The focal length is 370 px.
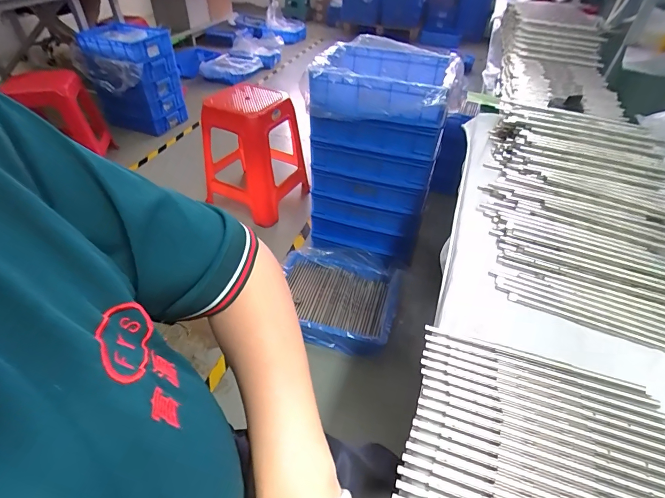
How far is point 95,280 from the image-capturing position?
0.187m

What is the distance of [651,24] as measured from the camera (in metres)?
1.179

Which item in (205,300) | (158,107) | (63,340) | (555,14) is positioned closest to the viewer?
(63,340)

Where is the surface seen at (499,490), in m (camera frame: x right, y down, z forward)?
(0.125, 0.181, 0.278)

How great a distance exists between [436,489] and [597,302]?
286 mm

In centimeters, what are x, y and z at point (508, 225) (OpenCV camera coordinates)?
(23.5, -3.1, 49.6)

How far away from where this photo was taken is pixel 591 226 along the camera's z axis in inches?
19.24

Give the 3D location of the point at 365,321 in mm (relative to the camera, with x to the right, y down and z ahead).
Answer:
(107, 238, 1208)

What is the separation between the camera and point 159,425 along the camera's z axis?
6.85 inches

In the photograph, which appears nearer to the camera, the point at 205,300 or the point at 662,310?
the point at 205,300

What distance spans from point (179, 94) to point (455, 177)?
177.6cm

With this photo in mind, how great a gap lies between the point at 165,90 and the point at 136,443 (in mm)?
2527

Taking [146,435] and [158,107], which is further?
[158,107]

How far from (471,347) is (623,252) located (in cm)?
25.9

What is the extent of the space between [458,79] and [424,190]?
330 millimetres

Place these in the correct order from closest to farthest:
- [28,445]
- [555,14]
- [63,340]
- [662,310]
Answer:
1. [28,445]
2. [63,340]
3. [662,310]
4. [555,14]

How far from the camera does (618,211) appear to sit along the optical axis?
1.655 ft

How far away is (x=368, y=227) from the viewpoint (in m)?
1.357

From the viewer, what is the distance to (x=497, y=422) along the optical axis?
1.032 ft

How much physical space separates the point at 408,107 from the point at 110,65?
188.3 cm

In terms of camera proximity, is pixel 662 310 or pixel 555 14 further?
pixel 555 14

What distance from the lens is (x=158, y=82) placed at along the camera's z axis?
87.17 inches

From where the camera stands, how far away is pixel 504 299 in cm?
42.5
